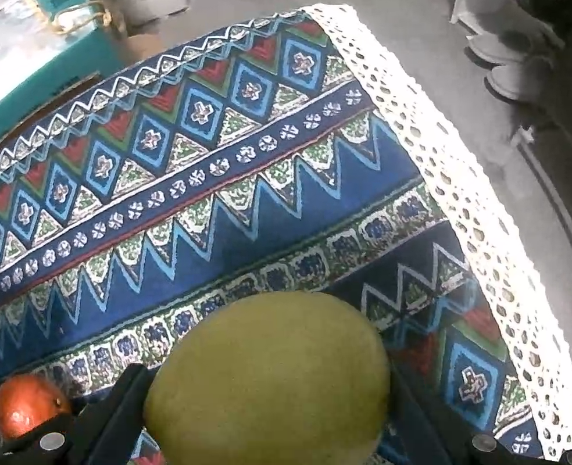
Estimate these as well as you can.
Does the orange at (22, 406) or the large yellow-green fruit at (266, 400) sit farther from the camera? The orange.
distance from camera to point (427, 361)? 0.141 m.
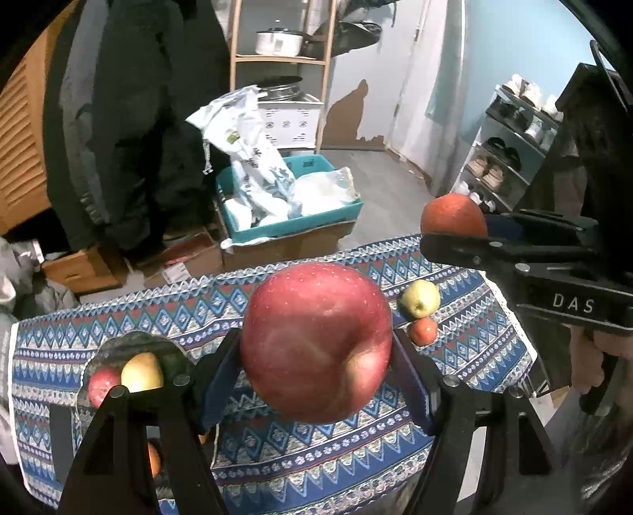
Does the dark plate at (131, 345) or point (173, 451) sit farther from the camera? The dark plate at (131, 345).
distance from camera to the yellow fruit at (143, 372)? 0.230 m.
